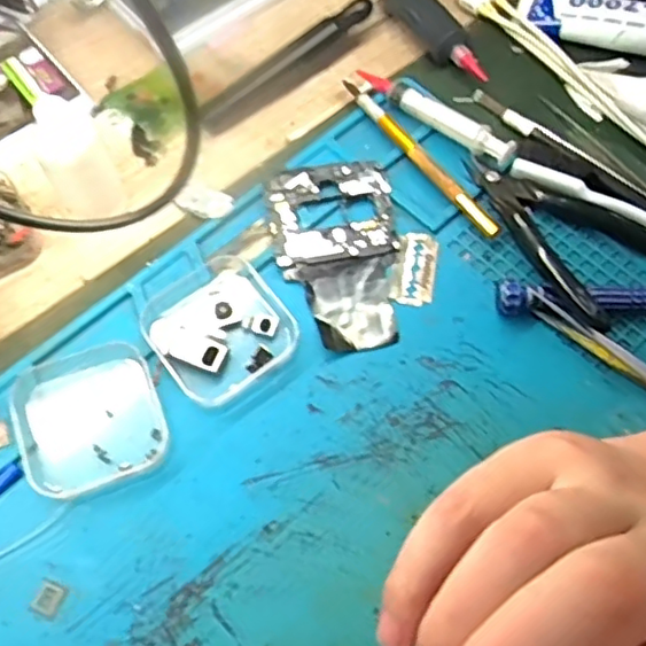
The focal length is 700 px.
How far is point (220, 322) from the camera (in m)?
0.340
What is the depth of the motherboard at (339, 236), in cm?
37.7
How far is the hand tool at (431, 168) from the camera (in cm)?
39.0
